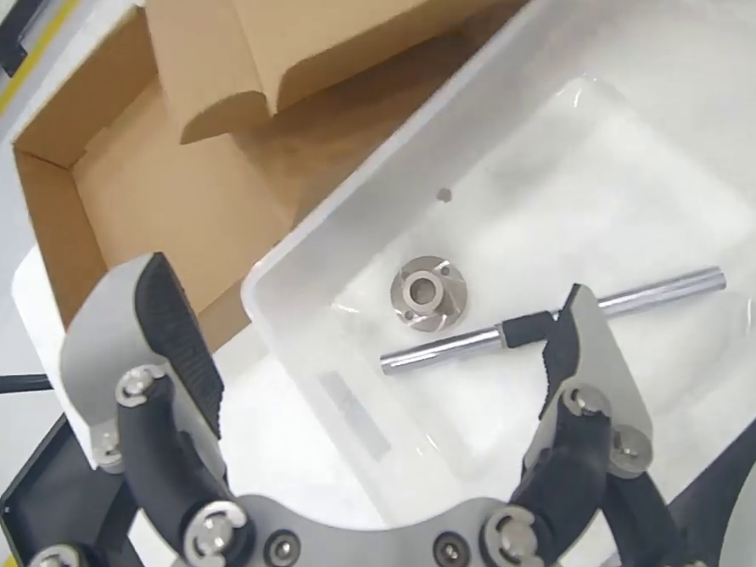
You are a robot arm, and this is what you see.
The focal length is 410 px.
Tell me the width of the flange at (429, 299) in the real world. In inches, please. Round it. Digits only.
2

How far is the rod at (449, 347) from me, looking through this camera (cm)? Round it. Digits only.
29

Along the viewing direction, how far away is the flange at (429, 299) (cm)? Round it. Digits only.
29

